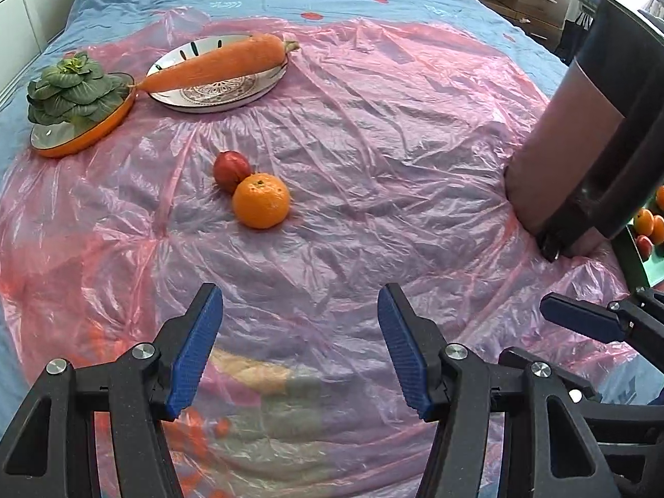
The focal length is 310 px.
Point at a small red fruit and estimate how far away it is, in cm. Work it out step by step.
Location: (232, 166)
Endpoints: (216, 183), (243, 156)
Size in pixels = √((243 - 216)² + (183 - 156)²) = 38 px
Real size ≈ 3.2 cm
Depth = focal length · real size / size in pixels = 310 · 3.2 / 38 = 26.1 cm
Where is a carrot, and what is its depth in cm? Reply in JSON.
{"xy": [257, 53], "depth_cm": 35.3}
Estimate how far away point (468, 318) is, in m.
0.196
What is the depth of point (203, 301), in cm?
10.4
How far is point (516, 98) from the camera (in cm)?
35.4
